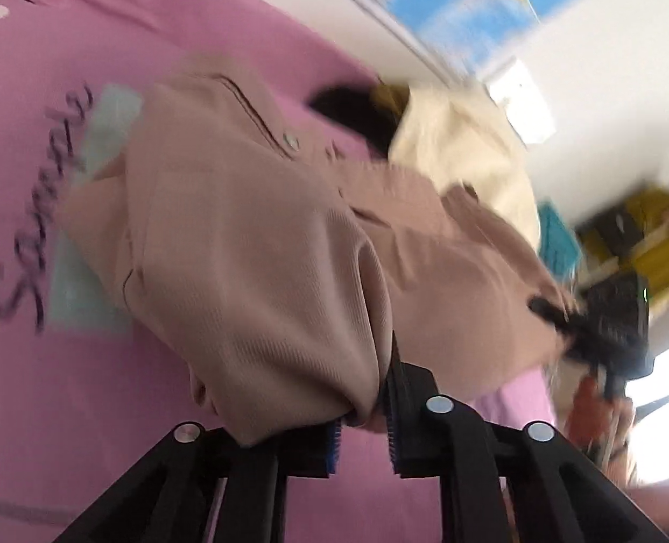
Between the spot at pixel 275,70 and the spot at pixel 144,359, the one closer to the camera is the spot at pixel 144,359.
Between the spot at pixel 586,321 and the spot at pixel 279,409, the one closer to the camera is the spot at pixel 279,409.
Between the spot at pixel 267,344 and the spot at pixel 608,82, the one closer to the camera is the spot at pixel 267,344.
